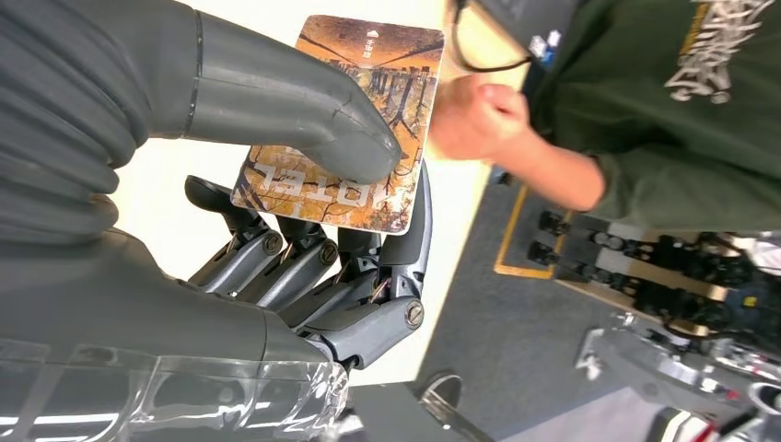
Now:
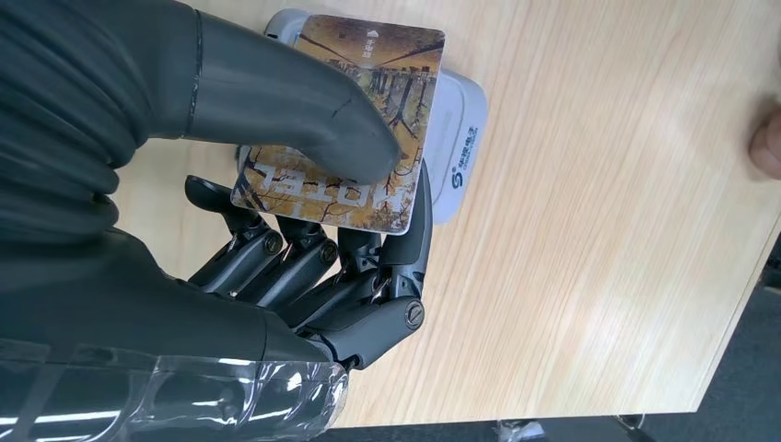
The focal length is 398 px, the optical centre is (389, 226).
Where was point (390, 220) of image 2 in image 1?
moved
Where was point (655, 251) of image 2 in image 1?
hidden
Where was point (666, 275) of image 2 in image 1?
hidden
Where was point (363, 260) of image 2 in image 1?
moved
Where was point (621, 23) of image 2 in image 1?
out of view
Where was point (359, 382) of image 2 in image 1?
out of view
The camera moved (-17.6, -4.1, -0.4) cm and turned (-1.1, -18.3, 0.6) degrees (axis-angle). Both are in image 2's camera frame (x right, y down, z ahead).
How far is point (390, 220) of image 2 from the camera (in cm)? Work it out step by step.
Match in image 1: it moved, so can't triangulate
Depth ≈ 11.9 cm
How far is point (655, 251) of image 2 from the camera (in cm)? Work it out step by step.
Match in image 1: hidden, so can't triangulate
Depth ≈ 34.5 cm
